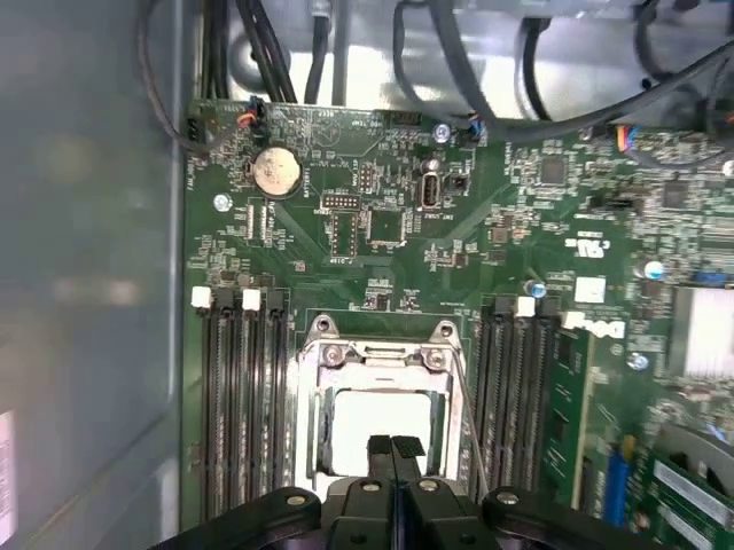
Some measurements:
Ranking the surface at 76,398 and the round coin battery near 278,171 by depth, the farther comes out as the round coin battery near 278,171.
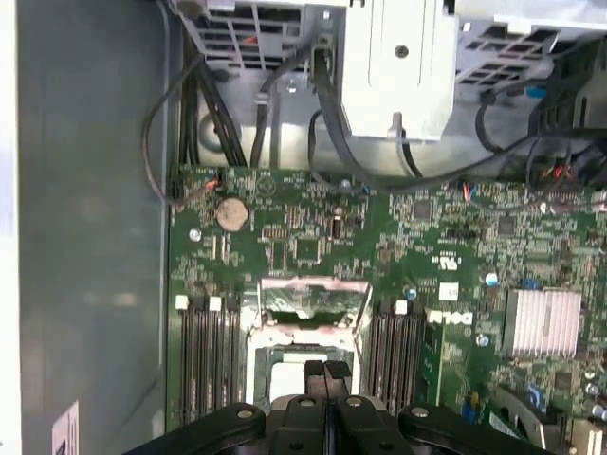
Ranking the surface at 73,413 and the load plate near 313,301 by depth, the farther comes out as the load plate near 313,301.
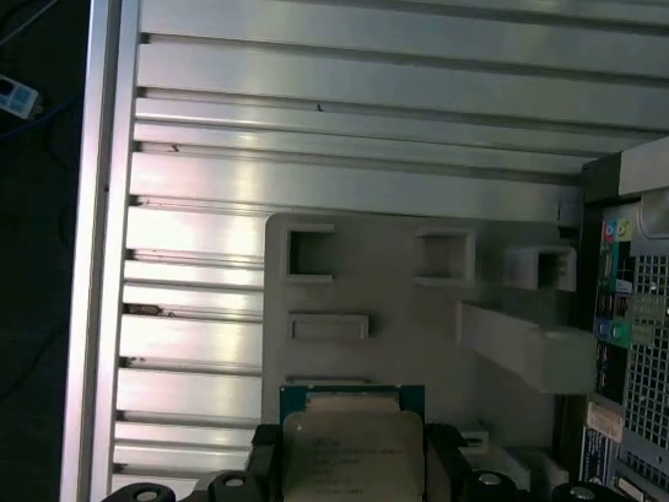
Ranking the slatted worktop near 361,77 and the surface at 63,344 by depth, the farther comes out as the surface at 63,344.
